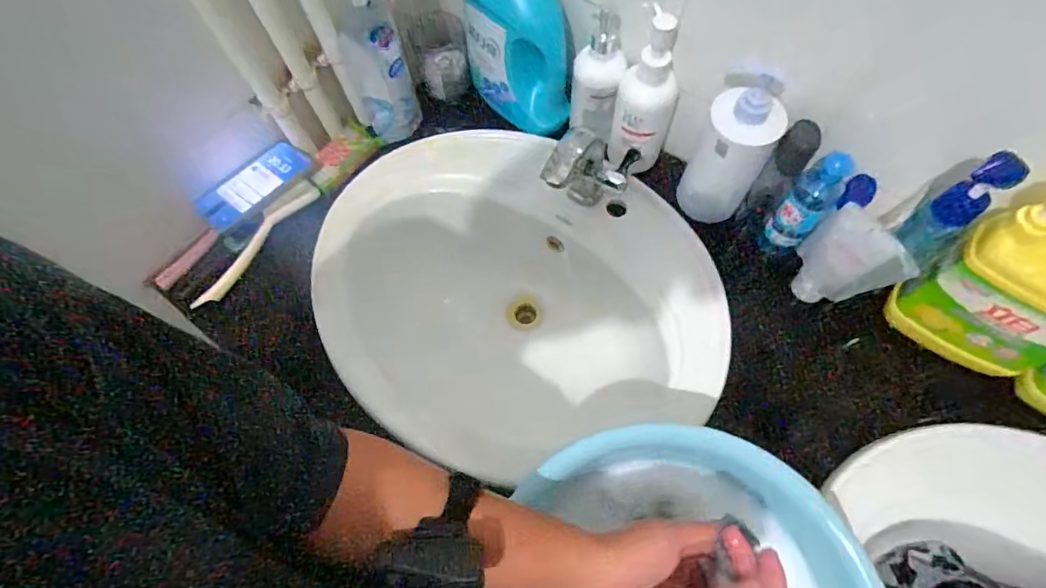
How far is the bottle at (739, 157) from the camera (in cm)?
62.3
